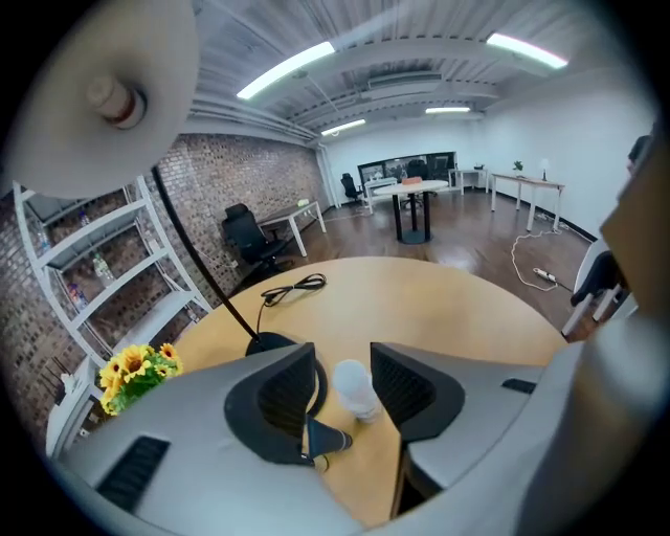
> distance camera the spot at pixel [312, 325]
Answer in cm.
34.7 cm, roughly.
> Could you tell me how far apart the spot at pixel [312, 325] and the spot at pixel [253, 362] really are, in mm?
Just about 294 mm.
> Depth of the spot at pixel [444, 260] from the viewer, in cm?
Approximately 166.1 cm.
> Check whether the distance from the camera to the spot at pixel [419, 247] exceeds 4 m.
No.
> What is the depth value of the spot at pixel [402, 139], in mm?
The camera is 4091 mm from the spot at pixel [402, 139].
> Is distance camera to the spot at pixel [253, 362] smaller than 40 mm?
No.
